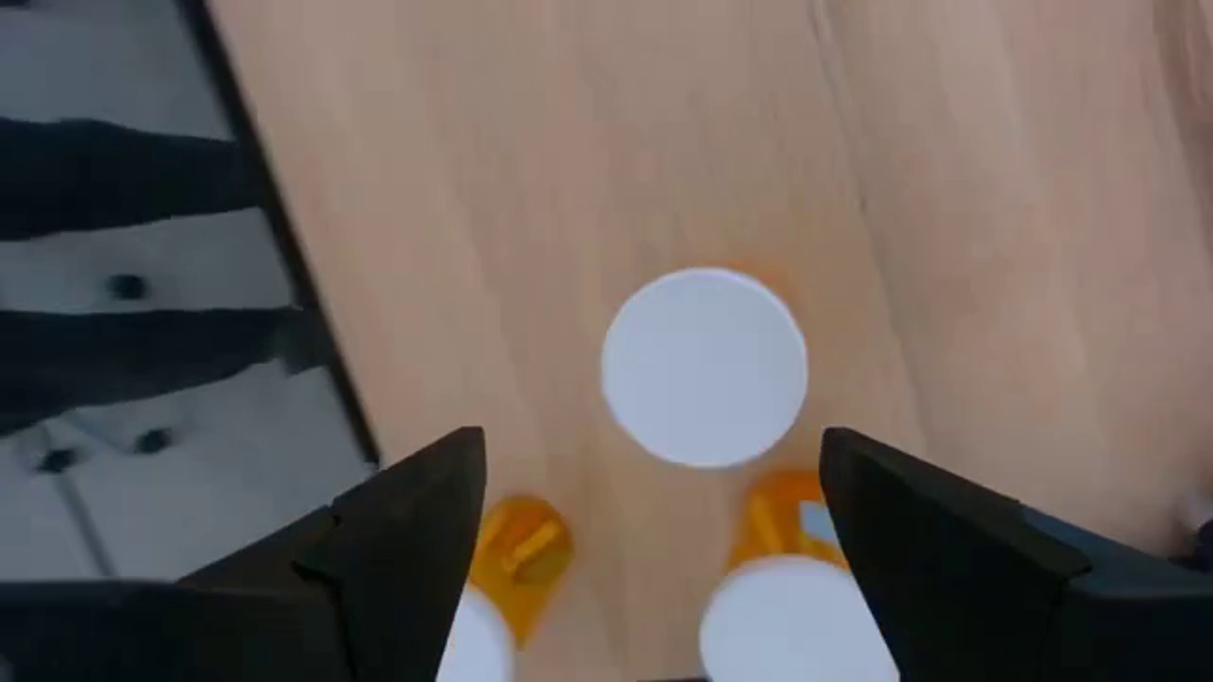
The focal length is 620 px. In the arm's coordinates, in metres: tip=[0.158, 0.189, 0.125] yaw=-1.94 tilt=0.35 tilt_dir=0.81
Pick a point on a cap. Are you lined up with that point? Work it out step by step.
Cap: at (706, 366)
Spot straight below the gripper: (691, 402)
Gap right in the picture ≈ 0.003 m
Gap up in the picture ≈ 0.009 m
Picture right, in the arm's axes = (cos(yaw), sin(yaw)) = (cos(-1.94), sin(-1.94)) = (-0.361, -0.933)
Picture up, in the arm's axes = (-sin(yaw), cos(yaw)) = (0.933, -0.361)
Move = gap right * picture right + gap up * picture up = 0.003 * (-0.361, -0.933) + 0.009 * (0.933, -0.361) = (0.007, -0.006) m
Goal = tip + move = (0.158, 0.189) + (0.007, -0.006) = (0.165, 0.183) m
Length of the move = sqrt(0.007^2 + (-0.006)^2) = 0.009 m
Lined up (within 0.02 m)? 0.009 < 0.02, so yes
